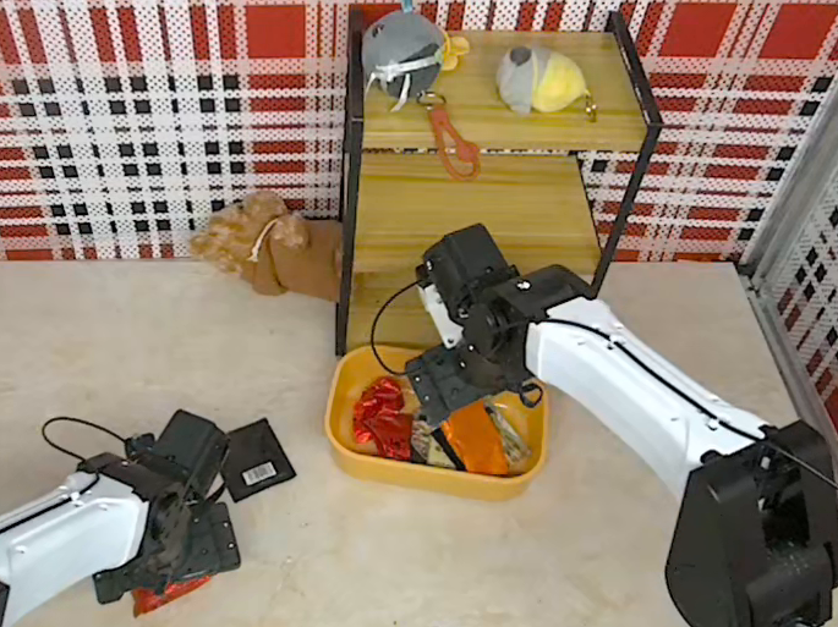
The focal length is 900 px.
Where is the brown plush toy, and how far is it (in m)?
(258, 237), 1.153 m
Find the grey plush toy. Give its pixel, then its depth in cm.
(401, 49), 87.0 cm
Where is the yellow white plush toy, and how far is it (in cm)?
(531, 81), 86.6 cm
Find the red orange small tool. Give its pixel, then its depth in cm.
(460, 158), 86.2 cm
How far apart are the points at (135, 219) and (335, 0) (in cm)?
43.1
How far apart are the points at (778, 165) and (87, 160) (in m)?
0.896
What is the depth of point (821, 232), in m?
1.156
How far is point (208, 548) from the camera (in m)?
0.853
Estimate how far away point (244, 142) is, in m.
1.149
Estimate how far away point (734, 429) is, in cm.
56.4
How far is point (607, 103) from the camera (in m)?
0.910
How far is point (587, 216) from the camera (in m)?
1.061
